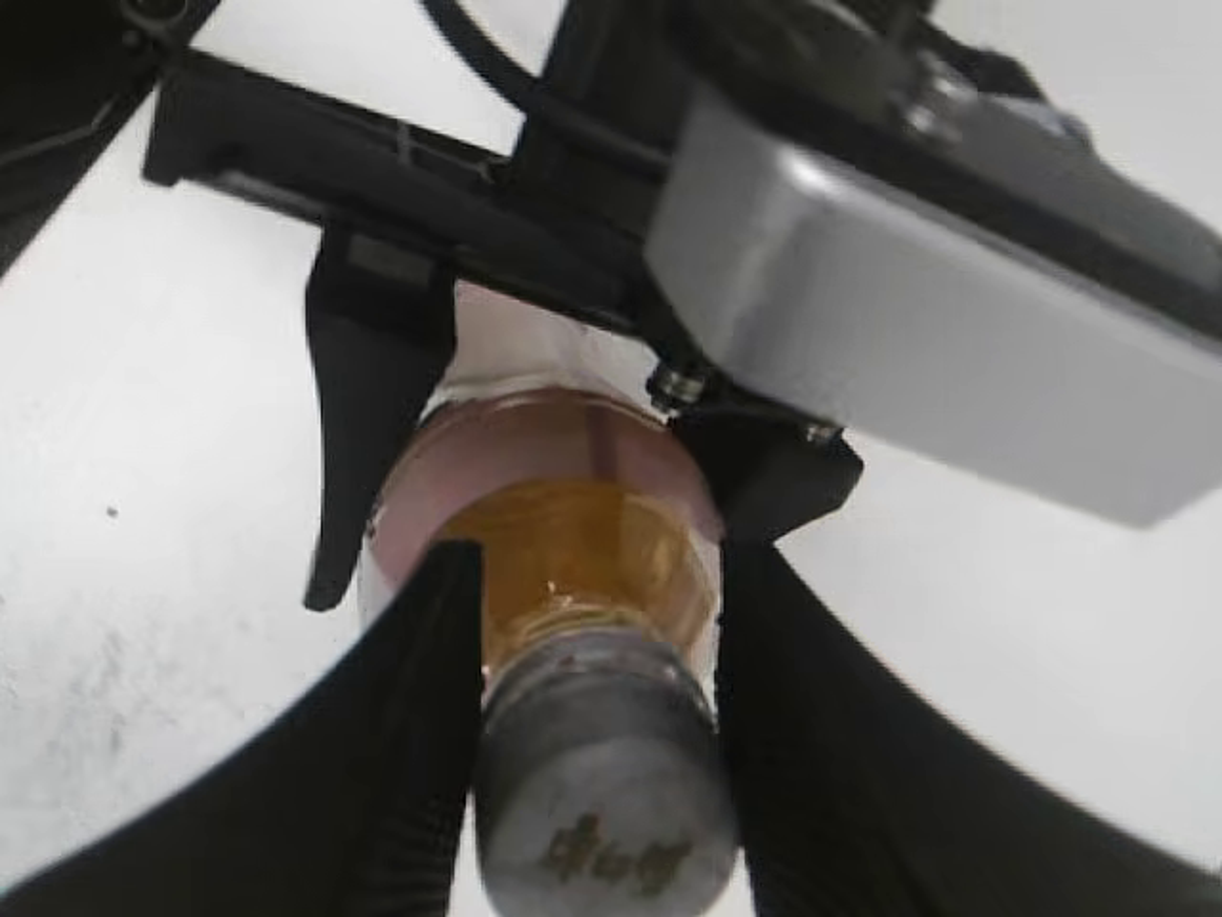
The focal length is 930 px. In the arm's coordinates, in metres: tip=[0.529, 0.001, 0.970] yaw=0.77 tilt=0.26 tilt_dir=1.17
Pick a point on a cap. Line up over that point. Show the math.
Cap: pixel (610, 824)
Where the gripper would land: (607, 619)
Error right in the image ≈ -0.006 m
Error up in the image ≈ -0.006 m
Image right, in the arm's axes = (cos(yaw), sin(yaw)) = (cos(0.77), sin(0.77)) = (0.718, 0.696)
Image up, in the arm's axes = (-sin(yaw), cos(yaw)) = (-0.696, 0.718)
Move = error right * image right + error up * image up = -0.006 * (0.718, 0.696) + (-0.006) * (-0.696, 0.718) = (0.000, -0.008) m
Goal = tip + move = (0.529, 0.001) + (0.000, -0.008) = (0.529, -0.007) m
Distance to move = sqrt(0.000^2 + (-0.008)^2) = 0.008 m
Lined up already (within 0.02 m)? 0.008 < 0.02, so yes
